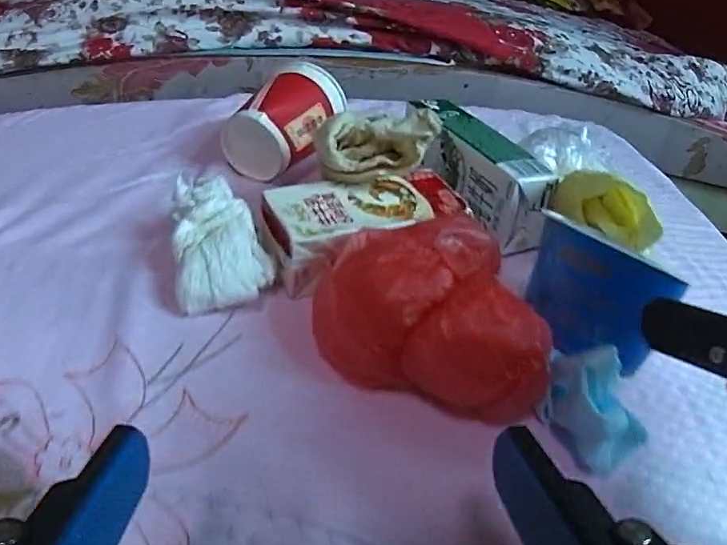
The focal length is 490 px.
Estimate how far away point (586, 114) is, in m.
0.545
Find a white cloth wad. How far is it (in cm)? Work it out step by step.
Location: (215, 254)
Edge pixels: (170, 246), (257, 238)
Apparent size = sqrt((257 - 170)**2 + (246 - 238)**2) = 87 px
True size ~ 4.3 cm
Depth = focal length * true size / apparent size = 490 * 4.3 / 87 = 24.2 cm
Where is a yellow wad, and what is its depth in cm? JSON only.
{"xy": [612, 206], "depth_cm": 22.1}
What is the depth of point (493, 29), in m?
0.525
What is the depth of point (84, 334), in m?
0.218
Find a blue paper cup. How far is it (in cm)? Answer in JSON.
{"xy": [596, 290], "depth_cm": 17.6}
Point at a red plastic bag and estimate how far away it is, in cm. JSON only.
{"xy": [427, 322], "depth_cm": 18.1}
